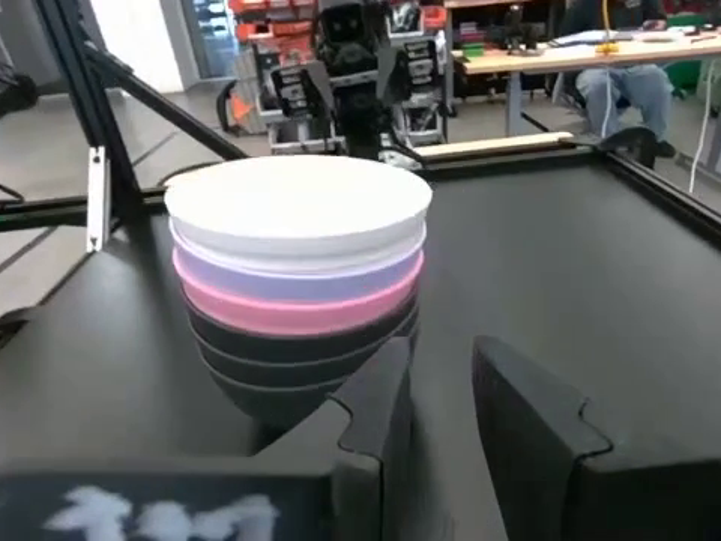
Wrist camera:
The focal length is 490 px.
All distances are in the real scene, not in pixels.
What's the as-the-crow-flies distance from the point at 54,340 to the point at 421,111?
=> 218.9 cm.
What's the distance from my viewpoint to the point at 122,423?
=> 36.1 cm.
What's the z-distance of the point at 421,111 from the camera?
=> 239.6 cm.
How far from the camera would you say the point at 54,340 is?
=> 46.6 cm.
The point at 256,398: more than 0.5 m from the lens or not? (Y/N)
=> N.
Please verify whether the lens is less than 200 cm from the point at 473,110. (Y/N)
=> N.
